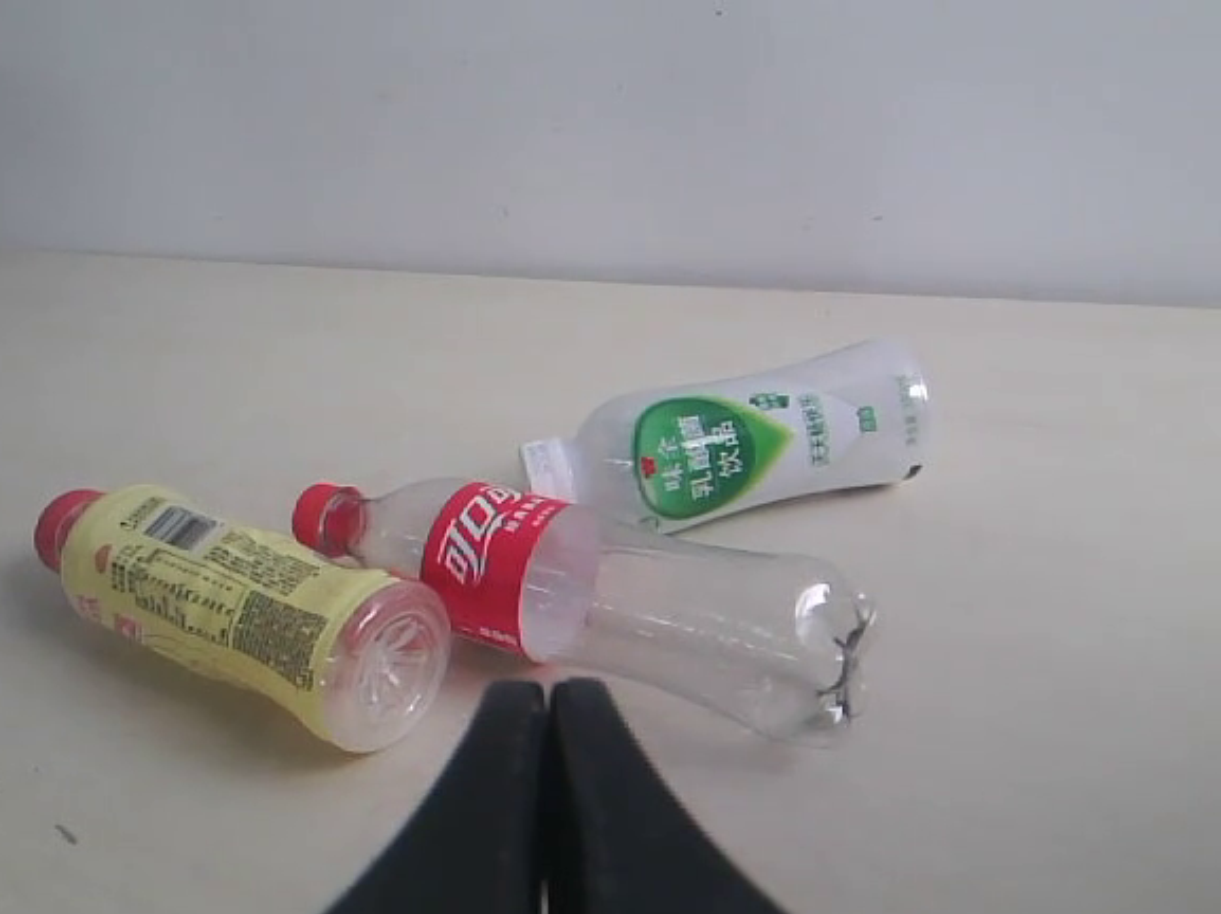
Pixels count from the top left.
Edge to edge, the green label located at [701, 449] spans 0.062 metres.
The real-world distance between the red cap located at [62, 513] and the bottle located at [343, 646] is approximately 0.180 metres.
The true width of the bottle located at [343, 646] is 0.057 metres.
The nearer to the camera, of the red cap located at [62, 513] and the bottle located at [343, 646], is the bottle.
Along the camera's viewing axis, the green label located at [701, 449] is 0.435 metres out.
